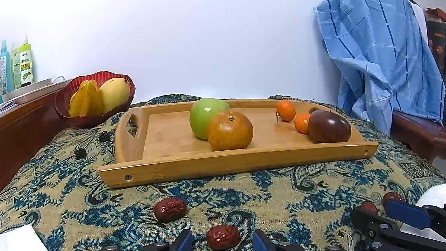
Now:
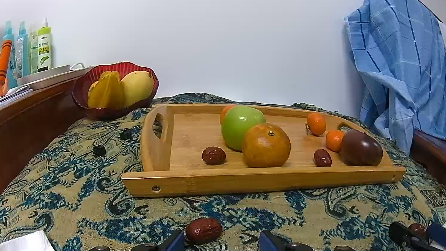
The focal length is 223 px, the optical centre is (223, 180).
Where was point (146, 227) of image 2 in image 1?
[120, 212]
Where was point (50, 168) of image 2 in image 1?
[37, 174]
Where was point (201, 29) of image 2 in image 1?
[174, 33]
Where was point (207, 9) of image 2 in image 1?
[178, 13]
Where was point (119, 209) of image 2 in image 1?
[97, 200]
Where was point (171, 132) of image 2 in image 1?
[146, 130]
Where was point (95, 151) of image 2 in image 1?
[77, 154]
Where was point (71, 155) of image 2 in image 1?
[56, 160]
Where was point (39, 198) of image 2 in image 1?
[28, 200]
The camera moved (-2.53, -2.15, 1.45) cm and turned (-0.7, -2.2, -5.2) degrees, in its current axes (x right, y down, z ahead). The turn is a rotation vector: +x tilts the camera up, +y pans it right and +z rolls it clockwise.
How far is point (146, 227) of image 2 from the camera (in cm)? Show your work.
In image 1: (120, 212)
Lens distortion: too large to triangulate
Depth by eye ≈ 18.5 cm
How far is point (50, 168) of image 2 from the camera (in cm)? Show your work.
In image 1: (37, 174)
Lens distortion: too large to triangulate
Depth by eye ≈ 25.8 cm
